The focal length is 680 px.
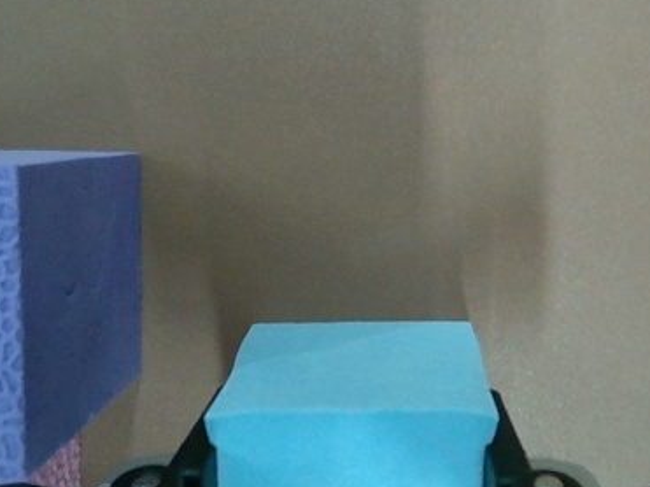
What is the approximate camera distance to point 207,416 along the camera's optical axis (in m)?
0.134

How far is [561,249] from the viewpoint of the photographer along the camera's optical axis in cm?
17.7

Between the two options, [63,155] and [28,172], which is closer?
[28,172]

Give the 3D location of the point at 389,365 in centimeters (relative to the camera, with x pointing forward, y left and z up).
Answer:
(14.8, -1.4, -2.6)

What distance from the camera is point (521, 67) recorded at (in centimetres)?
17.0

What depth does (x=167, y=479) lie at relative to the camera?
12.4cm

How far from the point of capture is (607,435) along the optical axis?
0.601 feet

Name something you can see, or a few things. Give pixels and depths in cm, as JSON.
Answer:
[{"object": "blue block", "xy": [349, 466], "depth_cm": 13.1}]

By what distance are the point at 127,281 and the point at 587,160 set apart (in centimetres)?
12.3

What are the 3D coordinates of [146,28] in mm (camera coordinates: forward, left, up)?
(179, 46, 56)

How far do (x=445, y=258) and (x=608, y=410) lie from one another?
0.062 m

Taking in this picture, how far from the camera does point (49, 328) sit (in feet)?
0.460

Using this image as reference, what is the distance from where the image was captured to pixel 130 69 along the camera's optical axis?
18.1 cm

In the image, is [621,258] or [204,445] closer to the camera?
[204,445]

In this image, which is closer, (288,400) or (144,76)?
(288,400)

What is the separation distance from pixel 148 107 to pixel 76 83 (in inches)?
0.78

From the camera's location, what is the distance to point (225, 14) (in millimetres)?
176

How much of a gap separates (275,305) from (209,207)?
3.2 centimetres
